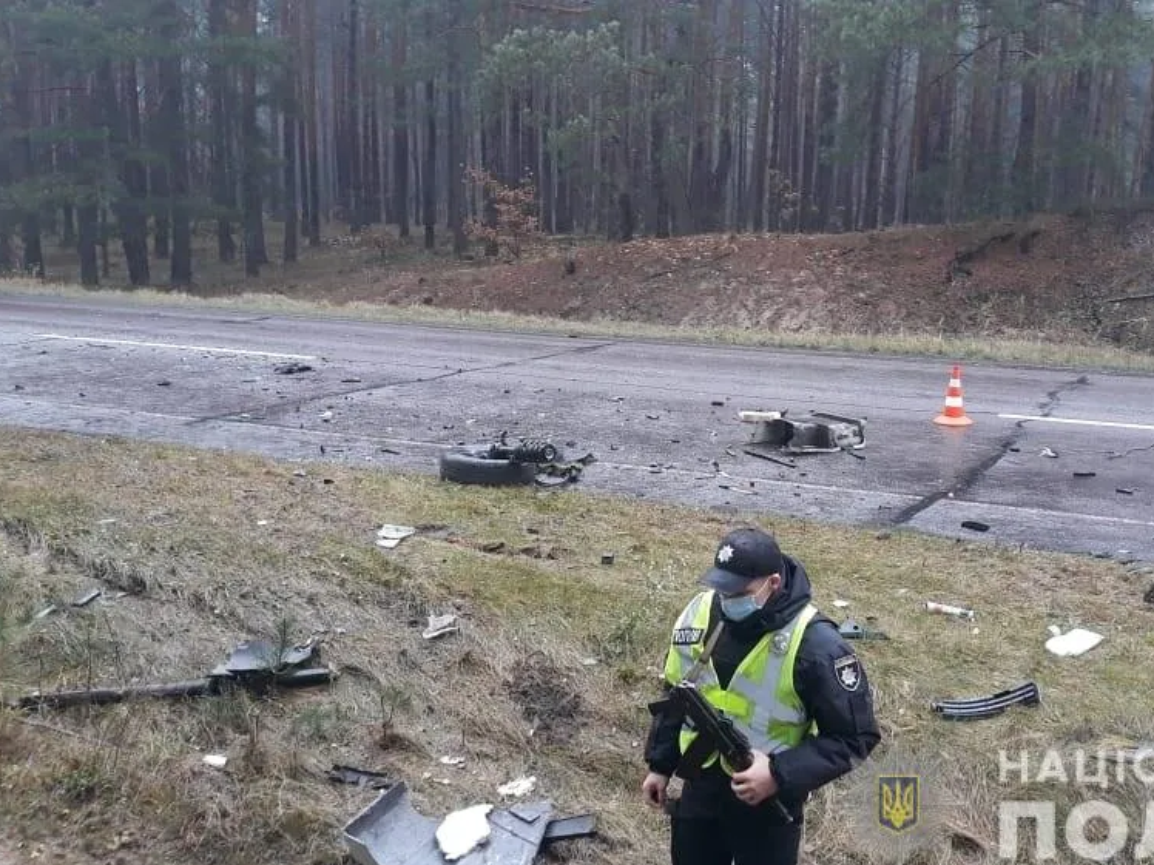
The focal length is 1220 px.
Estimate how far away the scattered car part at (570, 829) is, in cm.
457.0
